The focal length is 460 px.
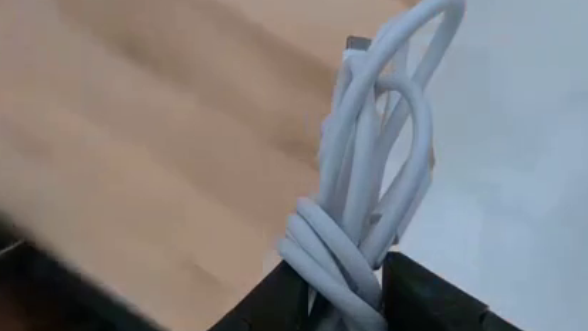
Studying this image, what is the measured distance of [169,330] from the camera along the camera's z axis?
0.294m

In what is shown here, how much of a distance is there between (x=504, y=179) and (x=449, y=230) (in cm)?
3.6

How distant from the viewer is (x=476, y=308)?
2.90 inches

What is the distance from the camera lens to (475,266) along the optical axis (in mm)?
225

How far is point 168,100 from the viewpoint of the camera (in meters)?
0.259

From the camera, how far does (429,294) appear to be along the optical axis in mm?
79

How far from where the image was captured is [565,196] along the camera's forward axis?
0.676 ft

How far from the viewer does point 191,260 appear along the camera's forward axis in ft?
0.909

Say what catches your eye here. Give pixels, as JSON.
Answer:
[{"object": "white coiled USB-C cable", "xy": [368, 216]}]

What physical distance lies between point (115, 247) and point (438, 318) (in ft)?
0.856

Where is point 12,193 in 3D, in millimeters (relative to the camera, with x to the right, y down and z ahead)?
(-187, 19, 308)

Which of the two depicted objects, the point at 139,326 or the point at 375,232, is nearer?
the point at 375,232

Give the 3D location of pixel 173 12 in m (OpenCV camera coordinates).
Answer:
(-0.062, -0.080, 0.246)

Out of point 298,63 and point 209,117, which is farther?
point 209,117

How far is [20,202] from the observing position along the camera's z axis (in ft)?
1.007

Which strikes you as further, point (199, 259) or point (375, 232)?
point (199, 259)

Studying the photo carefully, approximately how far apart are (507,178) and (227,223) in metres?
0.150

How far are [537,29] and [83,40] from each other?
0.769 ft
